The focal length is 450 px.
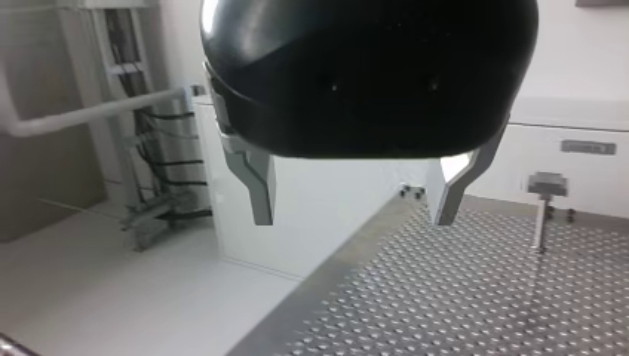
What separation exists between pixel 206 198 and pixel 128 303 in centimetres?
62.2

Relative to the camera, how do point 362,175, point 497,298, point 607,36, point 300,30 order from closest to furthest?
point 300,30, point 497,298, point 607,36, point 362,175

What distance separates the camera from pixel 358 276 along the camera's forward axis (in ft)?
1.918

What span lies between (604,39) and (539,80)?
0.173m

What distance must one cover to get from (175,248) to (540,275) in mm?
1875

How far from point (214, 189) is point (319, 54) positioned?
179.7 centimetres

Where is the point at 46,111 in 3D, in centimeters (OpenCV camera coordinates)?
(-125.5, -36.8, 208.0)

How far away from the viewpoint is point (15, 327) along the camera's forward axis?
1683 millimetres

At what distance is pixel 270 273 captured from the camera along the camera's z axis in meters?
1.874

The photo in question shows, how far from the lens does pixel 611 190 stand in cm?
102.9

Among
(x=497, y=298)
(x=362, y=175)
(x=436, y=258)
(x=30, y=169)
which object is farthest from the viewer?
(x=30, y=169)

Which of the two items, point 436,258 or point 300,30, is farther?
point 436,258

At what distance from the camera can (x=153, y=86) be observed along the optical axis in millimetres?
1999

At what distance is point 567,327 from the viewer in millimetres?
476

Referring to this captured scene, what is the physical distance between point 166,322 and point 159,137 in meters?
0.885

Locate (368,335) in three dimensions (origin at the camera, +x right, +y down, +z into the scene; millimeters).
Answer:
(52, 153, 479)

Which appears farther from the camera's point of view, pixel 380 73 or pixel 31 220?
pixel 31 220

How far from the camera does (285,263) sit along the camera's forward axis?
1788 mm

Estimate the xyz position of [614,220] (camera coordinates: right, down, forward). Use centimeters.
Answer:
(45.5, 4.4, 69.7)

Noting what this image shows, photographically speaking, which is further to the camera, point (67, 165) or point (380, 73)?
point (67, 165)

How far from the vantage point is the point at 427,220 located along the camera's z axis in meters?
0.729

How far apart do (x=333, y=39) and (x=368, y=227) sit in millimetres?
646

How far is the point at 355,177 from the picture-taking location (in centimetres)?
147.2
